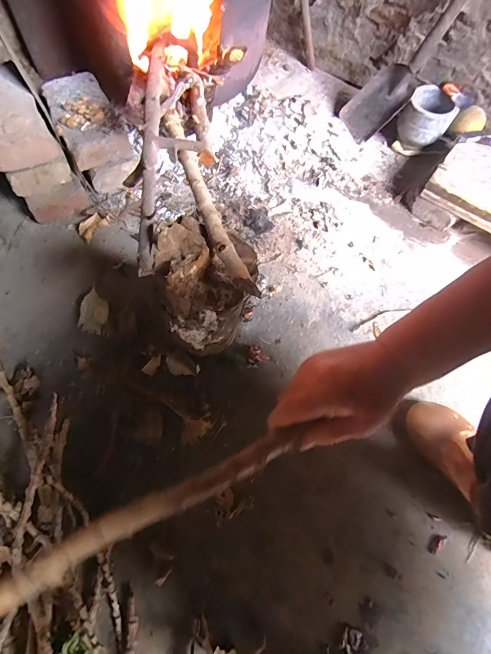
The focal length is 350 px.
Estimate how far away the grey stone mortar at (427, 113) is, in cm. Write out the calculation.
Opposite edges: (442, 90), (403, 146)
True size ~ 15.9 cm
Apparent size = sqrt((442 - 403)**2 + (146 - 90)**2) = 68 px
Distance from the camera = focal length * true size / apparent size = 350 * 15.9 / 68 = 81.8 cm
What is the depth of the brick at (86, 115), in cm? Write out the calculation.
Opposite edges: (62, 77), (111, 163)
True size ~ 20.3 cm
Apparent size = sqrt((111 - 62)**2 + (163 - 77)**2) = 99 px
Distance from the camera = focal length * true size / apparent size = 350 * 20.3 / 99 = 71.8 cm
